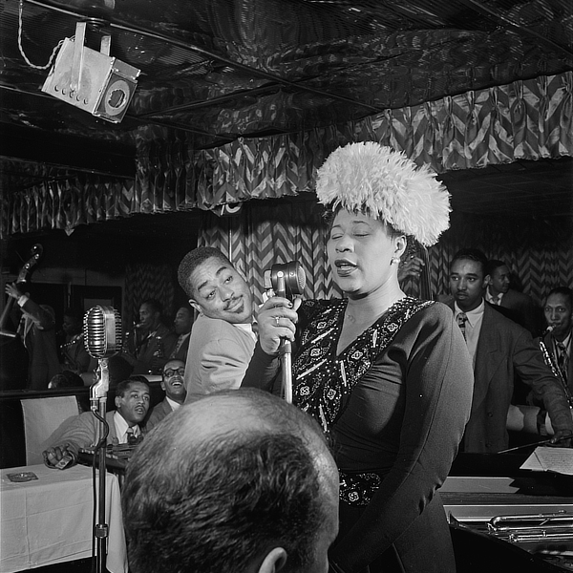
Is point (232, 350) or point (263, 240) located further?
point (263, 240)

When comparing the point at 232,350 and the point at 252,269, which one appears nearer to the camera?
the point at 232,350

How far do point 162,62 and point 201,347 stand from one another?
1011 millimetres

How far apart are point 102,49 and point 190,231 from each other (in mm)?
3181

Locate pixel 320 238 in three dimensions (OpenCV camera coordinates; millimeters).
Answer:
(192, -273, 3998)

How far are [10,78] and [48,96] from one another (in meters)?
0.23

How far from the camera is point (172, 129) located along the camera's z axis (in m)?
3.38

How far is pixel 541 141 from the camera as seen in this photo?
2535 mm

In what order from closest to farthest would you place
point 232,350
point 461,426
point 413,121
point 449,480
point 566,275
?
point 461,426, point 449,480, point 232,350, point 413,121, point 566,275

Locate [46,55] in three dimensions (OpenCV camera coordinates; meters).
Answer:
(-0.83, -0.80, 2.45)

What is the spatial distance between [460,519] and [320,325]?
20.3 inches

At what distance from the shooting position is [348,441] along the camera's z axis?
4.25 ft

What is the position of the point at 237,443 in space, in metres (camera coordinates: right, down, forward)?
(-0.04, 0.12, 0.55)

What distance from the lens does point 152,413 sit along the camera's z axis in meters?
3.14

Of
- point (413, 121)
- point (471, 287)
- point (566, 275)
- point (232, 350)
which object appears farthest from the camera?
point (566, 275)

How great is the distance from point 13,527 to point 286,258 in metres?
2.11

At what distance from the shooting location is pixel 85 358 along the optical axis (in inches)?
177

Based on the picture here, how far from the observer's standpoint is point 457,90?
2754mm

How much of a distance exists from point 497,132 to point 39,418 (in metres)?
2.29

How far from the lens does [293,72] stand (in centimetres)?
260

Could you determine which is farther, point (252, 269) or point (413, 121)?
point (252, 269)

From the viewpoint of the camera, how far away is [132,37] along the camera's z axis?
224 cm

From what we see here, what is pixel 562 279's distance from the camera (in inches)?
221
